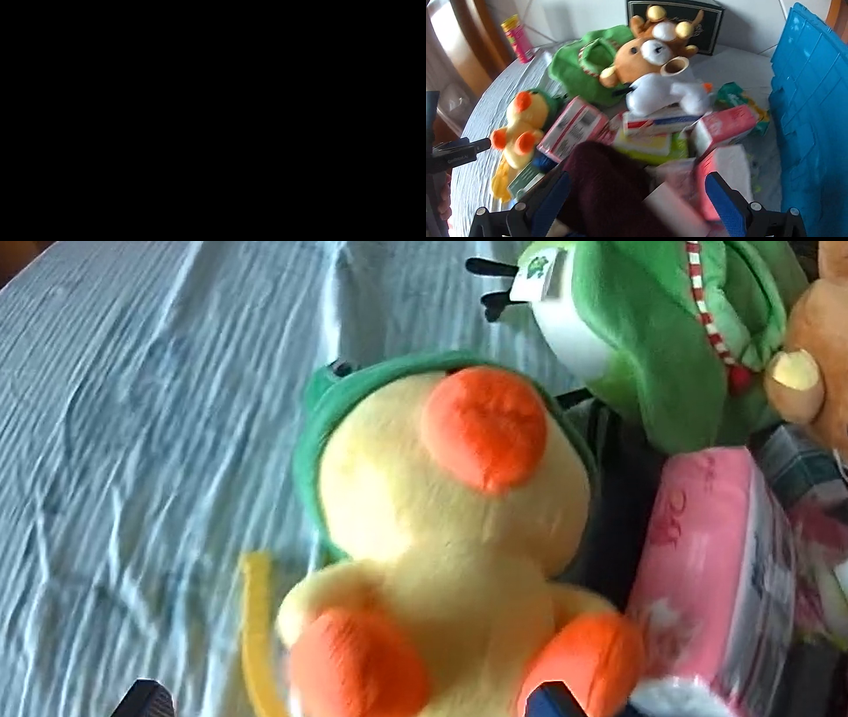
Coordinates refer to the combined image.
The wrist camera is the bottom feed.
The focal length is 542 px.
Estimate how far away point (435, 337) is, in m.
0.321
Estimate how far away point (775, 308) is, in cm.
21.5
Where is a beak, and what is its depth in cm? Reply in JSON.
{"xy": [489, 434], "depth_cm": 17.3}
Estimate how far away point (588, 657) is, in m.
0.153
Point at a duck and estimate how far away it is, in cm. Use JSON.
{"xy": [440, 574], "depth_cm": 17.5}
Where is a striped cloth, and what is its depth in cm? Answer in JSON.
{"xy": [28, 487], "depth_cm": 28.7}
